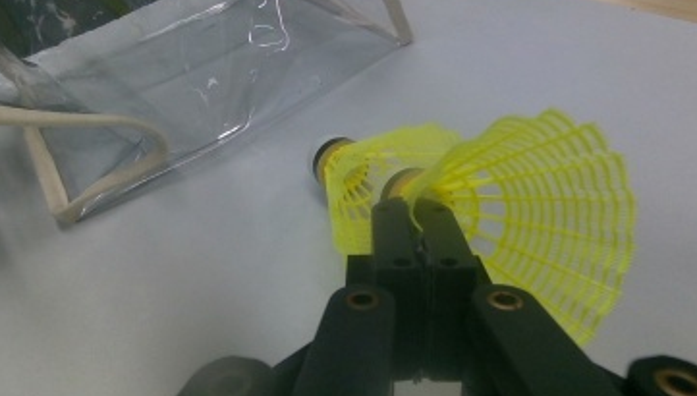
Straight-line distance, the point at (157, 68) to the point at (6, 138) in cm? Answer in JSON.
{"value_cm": 11.6}

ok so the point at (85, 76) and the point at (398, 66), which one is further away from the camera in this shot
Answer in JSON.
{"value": "point at (85, 76)"}

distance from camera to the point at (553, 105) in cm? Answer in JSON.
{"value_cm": 22.4}

